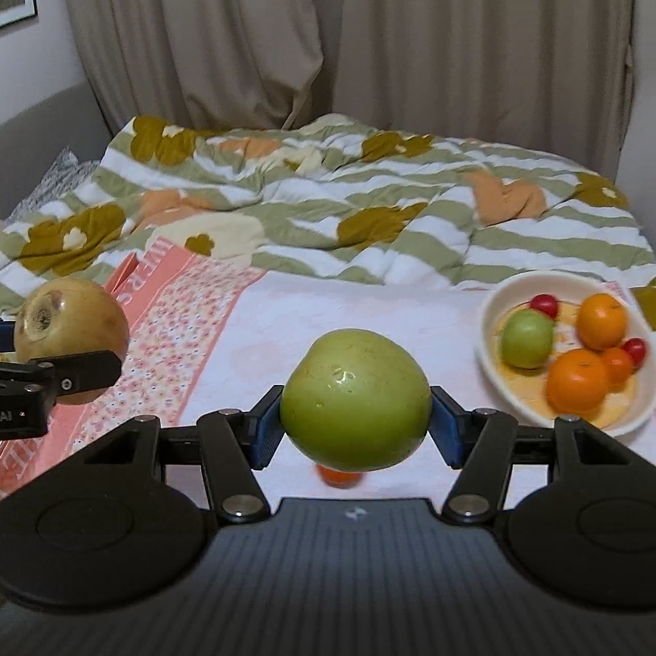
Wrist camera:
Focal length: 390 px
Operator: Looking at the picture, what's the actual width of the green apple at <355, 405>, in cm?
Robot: 4.6 centimeters.
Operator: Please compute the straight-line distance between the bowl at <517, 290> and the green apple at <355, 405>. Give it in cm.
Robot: 31.9 centimeters.
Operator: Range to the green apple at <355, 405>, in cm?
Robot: 10.9 centimeters.
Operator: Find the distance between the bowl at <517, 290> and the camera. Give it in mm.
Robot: 376 millimeters.
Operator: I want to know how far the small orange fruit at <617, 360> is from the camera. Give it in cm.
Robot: 28.9 centimeters.
